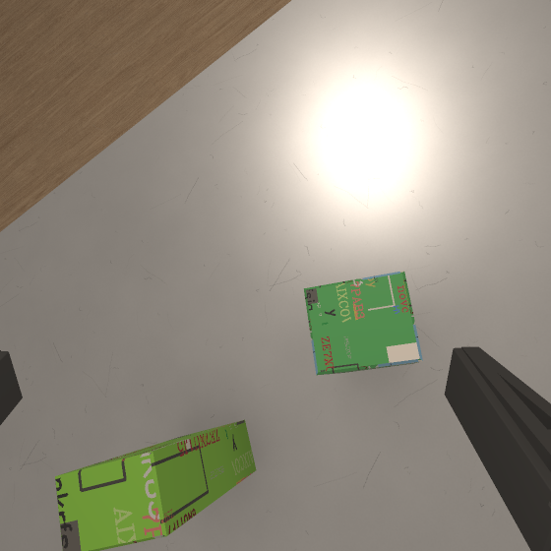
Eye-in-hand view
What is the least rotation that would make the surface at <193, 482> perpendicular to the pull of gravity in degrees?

90

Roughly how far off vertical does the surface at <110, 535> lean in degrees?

90

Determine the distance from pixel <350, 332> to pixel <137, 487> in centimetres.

7.9

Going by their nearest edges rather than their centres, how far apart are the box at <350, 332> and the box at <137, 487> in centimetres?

5.3

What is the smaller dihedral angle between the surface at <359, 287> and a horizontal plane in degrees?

0

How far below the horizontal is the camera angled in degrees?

71

